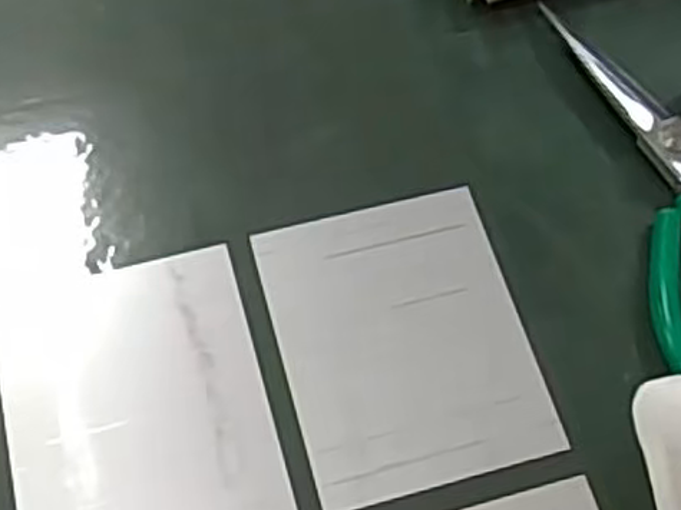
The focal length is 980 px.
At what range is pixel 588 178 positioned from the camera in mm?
355

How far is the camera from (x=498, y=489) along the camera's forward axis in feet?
0.998

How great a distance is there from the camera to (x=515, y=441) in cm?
30.9

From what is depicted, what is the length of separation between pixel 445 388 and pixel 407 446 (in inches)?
0.89

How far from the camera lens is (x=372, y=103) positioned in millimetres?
367

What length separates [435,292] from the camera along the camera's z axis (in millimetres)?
332

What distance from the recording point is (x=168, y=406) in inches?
12.40

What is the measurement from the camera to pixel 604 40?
385 mm

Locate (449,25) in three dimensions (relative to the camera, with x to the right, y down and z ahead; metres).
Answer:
(0.043, -0.091, 0.386)

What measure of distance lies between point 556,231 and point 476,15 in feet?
0.326

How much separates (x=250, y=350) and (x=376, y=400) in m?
0.044

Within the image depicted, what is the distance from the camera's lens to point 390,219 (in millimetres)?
343

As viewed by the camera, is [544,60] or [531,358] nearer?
[531,358]

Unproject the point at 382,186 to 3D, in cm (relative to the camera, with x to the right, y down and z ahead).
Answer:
(1.5, -2.4, 34.9)

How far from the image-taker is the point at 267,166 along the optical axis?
35.2 centimetres

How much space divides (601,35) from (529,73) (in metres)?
0.037

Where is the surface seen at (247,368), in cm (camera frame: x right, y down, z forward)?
(-3.0, 3.7, 31.9)

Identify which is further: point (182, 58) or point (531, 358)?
point (182, 58)

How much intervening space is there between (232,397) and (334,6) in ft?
0.540

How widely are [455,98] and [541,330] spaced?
97 millimetres
